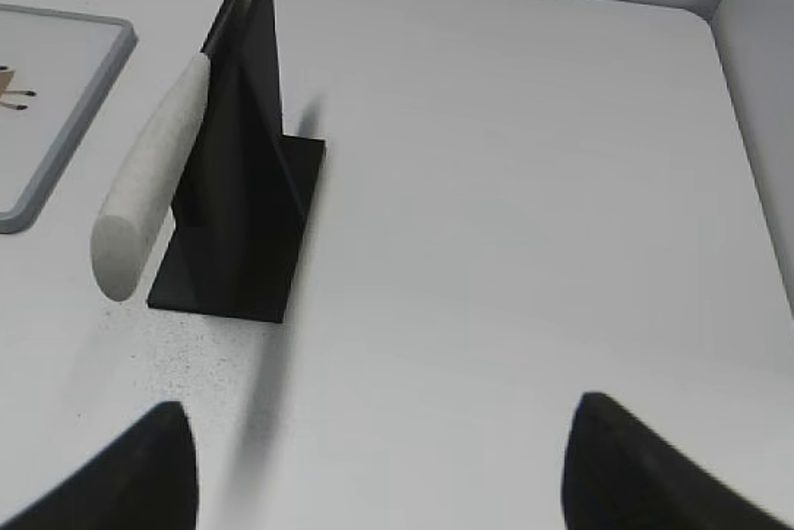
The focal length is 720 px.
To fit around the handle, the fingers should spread 2 centimeters.
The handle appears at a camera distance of 27 centimeters.
